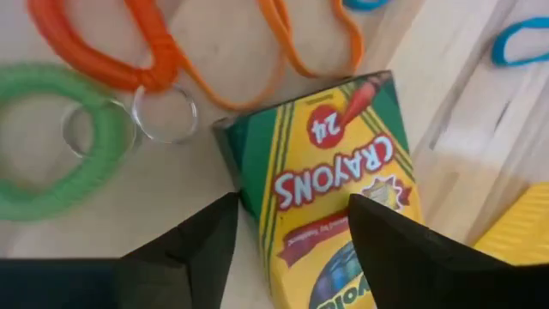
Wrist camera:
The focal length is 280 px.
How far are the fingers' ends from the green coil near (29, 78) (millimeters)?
103 millimeters
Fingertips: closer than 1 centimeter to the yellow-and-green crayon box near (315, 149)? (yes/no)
no
